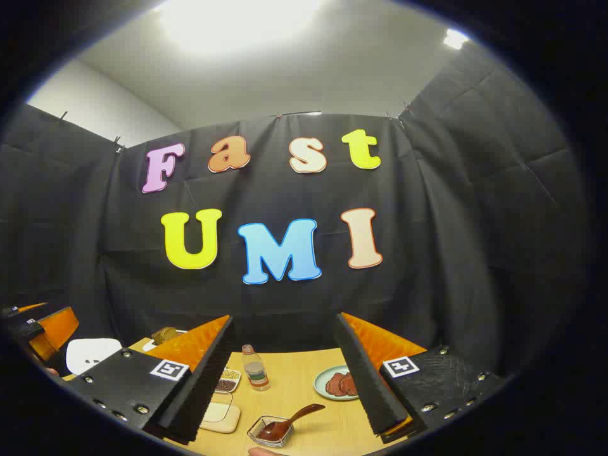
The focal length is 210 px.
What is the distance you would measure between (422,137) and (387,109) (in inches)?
76.58

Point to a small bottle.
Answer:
(256, 368)

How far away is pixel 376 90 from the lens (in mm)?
1854

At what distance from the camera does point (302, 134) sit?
3.287 feet

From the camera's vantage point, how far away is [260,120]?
3.312 feet

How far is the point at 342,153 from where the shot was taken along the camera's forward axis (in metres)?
0.973

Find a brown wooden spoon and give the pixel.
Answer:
(288, 421)

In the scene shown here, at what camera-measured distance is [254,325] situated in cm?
78.5

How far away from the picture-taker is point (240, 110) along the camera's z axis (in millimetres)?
2177

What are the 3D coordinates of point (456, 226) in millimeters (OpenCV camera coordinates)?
(674, -12, 704)

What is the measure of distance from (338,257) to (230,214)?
1.723ft

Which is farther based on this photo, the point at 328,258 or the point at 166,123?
the point at 166,123

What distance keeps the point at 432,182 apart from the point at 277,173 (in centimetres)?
76.1

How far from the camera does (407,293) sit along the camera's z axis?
31.72 inches

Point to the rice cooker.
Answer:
(92, 353)

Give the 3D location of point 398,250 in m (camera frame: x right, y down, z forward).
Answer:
(0.434, 0.113, 0.854)

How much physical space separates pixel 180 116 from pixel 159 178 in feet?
6.651

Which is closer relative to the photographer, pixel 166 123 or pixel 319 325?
pixel 319 325

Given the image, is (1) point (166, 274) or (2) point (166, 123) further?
(2) point (166, 123)

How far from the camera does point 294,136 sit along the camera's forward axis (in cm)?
99.4
